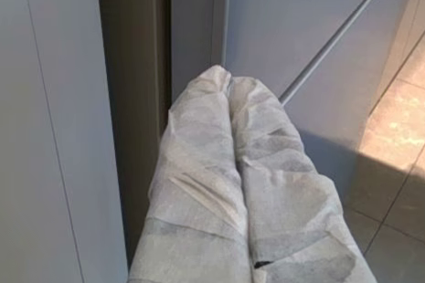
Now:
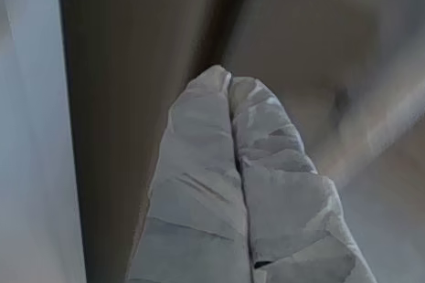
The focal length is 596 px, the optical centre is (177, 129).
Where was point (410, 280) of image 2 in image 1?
out of view
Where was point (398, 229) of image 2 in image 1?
out of view
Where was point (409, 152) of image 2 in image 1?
out of view
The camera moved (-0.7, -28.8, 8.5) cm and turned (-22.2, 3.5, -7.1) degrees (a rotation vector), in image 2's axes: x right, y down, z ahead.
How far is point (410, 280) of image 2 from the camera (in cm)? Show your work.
Same point in image 1: out of view, so can't triangulate
Depth by eye ~ 129.3 cm
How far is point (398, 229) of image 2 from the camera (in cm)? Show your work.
Same point in image 1: out of view, so can't triangulate
Depth by eye ~ 134.6 cm
